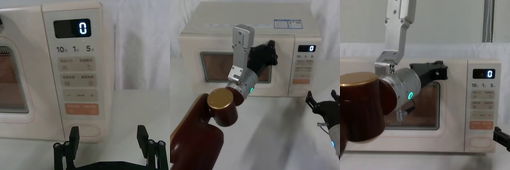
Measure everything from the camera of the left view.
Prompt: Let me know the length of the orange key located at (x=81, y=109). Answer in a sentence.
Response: The actual length of the orange key located at (x=81, y=109) is close to 0.059 m.

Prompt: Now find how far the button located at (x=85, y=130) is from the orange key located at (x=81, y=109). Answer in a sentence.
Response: The distance separating the orange key located at (x=81, y=109) and the button located at (x=85, y=130) is roughly 0.046 m.

